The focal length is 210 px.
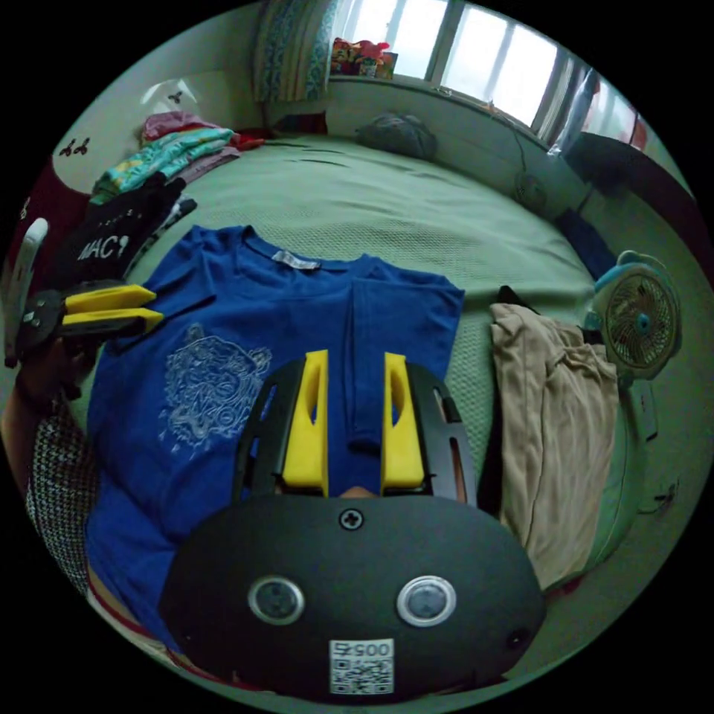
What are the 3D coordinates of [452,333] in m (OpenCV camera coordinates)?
(0.122, -0.036, 0.251)

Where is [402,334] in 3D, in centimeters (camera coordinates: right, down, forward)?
(5.3, -3.3, 24.5)

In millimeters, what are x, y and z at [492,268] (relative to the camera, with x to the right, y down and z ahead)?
(276, -190, 350)

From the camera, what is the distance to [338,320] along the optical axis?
9.50 inches

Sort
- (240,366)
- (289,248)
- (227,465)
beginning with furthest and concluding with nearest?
(289,248) > (240,366) > (227,465)

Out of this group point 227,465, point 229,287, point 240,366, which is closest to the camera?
point 227,465

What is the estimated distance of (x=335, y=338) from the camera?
0.235 m

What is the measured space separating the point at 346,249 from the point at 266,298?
15.9 cm

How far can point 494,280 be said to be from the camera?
0.333 m

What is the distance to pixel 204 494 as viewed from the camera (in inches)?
5.84

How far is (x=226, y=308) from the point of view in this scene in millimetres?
233

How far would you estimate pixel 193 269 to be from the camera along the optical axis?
252mm

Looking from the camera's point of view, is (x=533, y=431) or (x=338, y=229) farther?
(x=338, y=229)

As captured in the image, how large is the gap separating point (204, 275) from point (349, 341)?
25.1cm

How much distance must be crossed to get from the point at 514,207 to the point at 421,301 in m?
1.158

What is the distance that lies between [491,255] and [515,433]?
15.39 inches

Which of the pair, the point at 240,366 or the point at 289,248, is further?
the point at 289,248

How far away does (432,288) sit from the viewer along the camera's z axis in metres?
0.266

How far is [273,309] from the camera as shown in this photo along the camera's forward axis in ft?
0.767

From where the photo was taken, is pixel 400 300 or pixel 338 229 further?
pixel 338 229

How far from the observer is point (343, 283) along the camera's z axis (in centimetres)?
26.7

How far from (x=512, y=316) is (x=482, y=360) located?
0.077 metres

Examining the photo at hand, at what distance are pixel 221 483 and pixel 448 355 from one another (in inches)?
11.40
